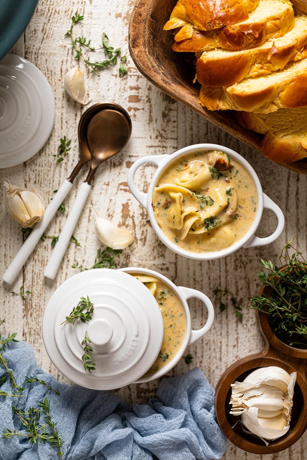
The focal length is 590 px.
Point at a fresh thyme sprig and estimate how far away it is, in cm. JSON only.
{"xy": [90, 48], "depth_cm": 56.0}
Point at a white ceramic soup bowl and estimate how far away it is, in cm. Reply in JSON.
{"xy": [234, 247], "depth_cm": 51.9}
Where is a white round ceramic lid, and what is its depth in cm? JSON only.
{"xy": [106, 330], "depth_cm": 46.9}
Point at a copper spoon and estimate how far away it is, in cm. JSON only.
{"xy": [100, 149], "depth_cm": 55.3}
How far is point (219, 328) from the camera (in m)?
0.572
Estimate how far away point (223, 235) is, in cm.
51.9
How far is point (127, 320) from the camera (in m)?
0.489
